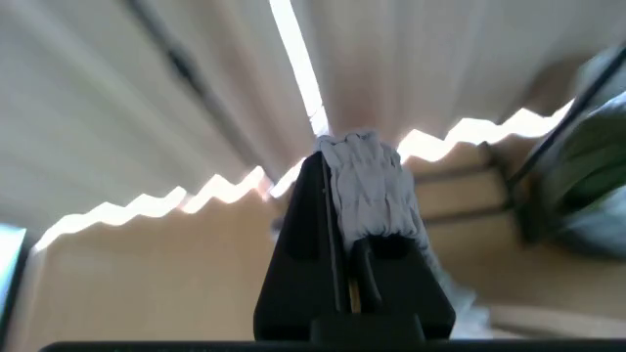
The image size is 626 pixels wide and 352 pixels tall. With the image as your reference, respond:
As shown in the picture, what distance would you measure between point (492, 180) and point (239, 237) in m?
0.941

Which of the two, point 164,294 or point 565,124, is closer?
point 565,124

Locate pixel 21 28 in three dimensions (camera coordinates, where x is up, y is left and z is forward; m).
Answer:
(0.266, 0.538, 0.597)

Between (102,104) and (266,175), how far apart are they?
1.832ft

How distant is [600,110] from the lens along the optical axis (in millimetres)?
645

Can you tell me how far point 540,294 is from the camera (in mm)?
930

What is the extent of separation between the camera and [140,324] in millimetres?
1172

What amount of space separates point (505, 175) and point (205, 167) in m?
1.029

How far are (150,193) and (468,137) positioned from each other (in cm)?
121.8

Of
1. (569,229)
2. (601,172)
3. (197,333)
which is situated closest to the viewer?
(601,172)

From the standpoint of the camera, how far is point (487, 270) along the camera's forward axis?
98.9 centimetres

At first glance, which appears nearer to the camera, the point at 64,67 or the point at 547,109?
the point at 64,67

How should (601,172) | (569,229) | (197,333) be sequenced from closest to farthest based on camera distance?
(601,172) → (569,229) → (197,333)

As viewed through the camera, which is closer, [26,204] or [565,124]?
[565,124]

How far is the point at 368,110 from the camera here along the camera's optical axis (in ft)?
3.055

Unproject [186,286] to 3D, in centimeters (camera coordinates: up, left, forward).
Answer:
(-43.2, 46.5, 120.0)

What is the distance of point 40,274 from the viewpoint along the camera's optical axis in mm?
1366

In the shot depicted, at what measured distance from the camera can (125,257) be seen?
1.312m

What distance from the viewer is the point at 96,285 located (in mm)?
1287

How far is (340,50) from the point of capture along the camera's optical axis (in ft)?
2.403

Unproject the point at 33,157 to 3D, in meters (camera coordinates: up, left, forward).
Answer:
(0.041, 0.832, 0.958)

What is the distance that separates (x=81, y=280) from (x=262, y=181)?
867 millimetres

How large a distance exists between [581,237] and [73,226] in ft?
6.231
